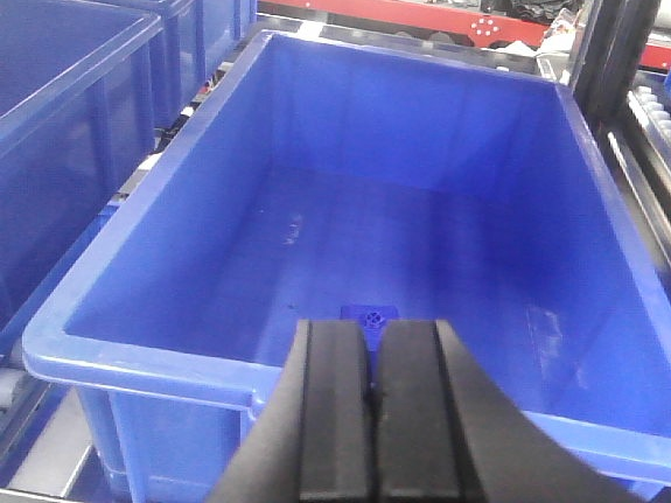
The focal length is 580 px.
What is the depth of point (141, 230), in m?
0.366
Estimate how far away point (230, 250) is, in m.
0.584
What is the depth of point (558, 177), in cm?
57.1
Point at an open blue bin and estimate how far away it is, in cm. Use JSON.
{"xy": [151, 376], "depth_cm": 27.5}
